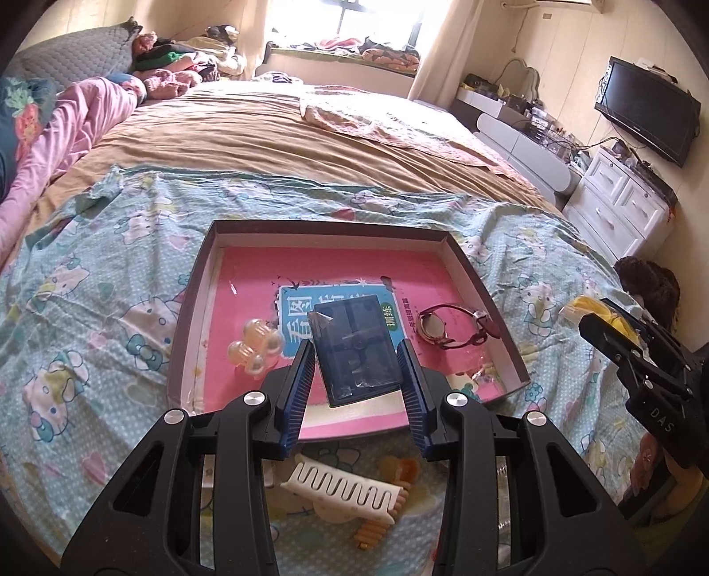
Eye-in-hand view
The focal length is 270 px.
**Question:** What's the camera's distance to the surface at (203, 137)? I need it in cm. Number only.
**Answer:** 53

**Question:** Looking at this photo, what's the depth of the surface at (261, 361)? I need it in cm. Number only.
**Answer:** 19

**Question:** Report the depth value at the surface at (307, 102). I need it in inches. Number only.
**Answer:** 35

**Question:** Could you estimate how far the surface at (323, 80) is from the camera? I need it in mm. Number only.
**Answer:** 2115

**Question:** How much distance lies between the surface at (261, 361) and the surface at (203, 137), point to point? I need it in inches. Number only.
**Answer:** 25

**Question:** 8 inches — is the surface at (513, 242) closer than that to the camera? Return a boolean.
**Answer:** false

